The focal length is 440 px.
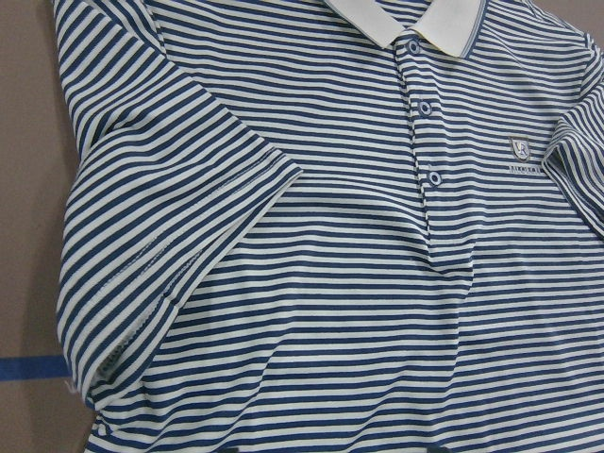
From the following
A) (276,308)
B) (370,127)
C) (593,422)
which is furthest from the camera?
(593,422)

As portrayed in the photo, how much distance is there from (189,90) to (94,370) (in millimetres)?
153

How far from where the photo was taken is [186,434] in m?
0.217

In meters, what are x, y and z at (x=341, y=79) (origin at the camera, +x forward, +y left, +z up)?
(0.296, -0.026, 0.101)

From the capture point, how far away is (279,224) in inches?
10.09

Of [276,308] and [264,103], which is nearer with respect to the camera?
[276,308]

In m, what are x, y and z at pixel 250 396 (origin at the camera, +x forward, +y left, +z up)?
(0.230, 0.027, -0.088)

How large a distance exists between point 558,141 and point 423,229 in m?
0.178

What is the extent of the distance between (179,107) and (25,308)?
12.7 cm

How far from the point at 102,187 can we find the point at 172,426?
0.122 m

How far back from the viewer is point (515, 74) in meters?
0.373

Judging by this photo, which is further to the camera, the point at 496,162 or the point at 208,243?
the point at 496,162

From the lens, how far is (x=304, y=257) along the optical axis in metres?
0.257

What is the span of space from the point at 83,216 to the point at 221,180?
70 millimetres

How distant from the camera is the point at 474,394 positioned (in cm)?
28.6

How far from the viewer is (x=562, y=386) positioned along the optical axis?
12.49 inches

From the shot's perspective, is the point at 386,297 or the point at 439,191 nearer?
the point at 386,297

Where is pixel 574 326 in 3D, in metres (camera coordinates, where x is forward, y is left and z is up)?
(0.331, -0.206, -0.073)

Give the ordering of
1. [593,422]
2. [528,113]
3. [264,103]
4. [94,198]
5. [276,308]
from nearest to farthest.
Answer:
[94,198] → [276,308] → [264,103] → [593,422] → [528,113]

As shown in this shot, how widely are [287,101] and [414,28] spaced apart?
130 millimetres

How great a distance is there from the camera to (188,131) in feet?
0.790

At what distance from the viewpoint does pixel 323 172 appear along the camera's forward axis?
27.3cm

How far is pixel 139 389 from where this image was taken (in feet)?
0.694
